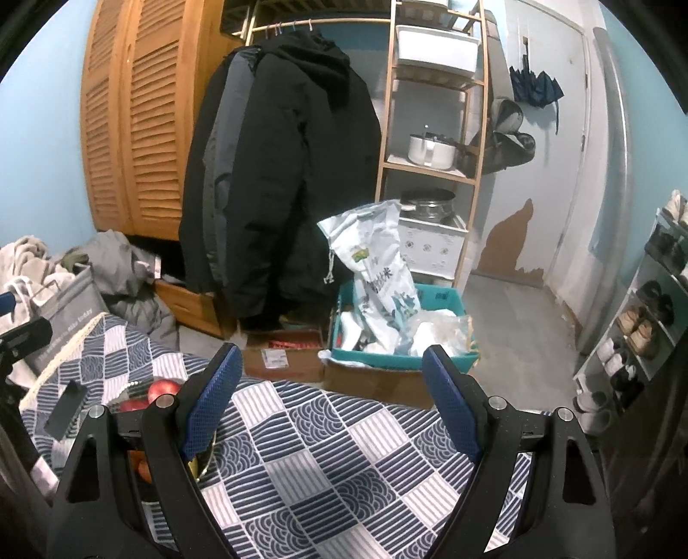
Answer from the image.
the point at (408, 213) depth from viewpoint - 80 centimeters.
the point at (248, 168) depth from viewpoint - 52 centimeters.
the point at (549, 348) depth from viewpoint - 100 centimeters.
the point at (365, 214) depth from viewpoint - 58 centimeters.
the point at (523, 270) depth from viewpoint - 147 centimeters.
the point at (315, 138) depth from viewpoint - 55 centimeters.
